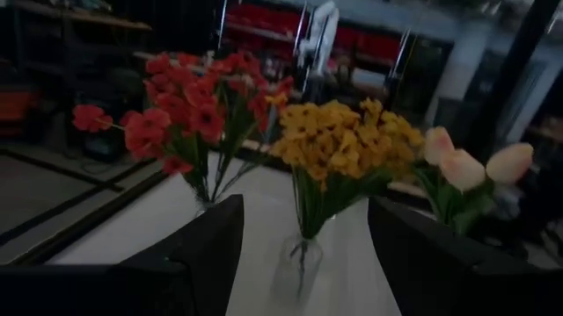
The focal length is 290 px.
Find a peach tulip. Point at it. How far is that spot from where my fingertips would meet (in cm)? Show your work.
Where the fingertips would meet: at (309, 210), depth ≈ 11.0 cm
Peach tulip: at (508, 162), depth ≈ 28.5 cm
Forward = object depth - fingertip depth = 28.5 - 11.0 = 17.5 cm
Right of the fingertips ≈ 21.8 cm
Down from the fingertips ≈ -1.7 cm
Distance = √(forward² + right² + down²) = √(17.5² + 21.8² + (-1.7)²) = 28.0 cm
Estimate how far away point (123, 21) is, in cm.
328.4
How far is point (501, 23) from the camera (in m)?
3.209
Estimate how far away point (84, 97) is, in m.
2.178
